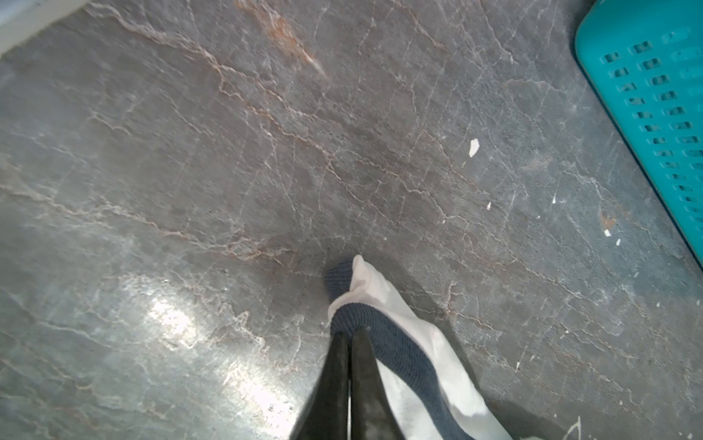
Q1. What distance is pixel [512, 105] from the camera at?
A1. Approximately 6.0 in

Q2. Give me the direct distance from pixel [72, 69] to pixel [512, 105].
A2. Approximately 8.5 in

Q3. If I'm looking through this camera, how far away is pixel [72, 69]?
A3. Approximately 3.6 in

Q4. Which is farther out, pixel [212, 142] or pixel [376, 135]?
A4. Pixel [376, 135]

Q5. Kindly provide the distance between pixel [98, 251] and pixel [63, 244].
A5. Approximately 0.4 in

Q6. Looking at this photo, what's the depth of pixel [63, 244]?
A6. Approximately 3.7 in

Q7. How far off is pixel [359, 116] from whoever took this picture?
A7. Approximately 4.9 in

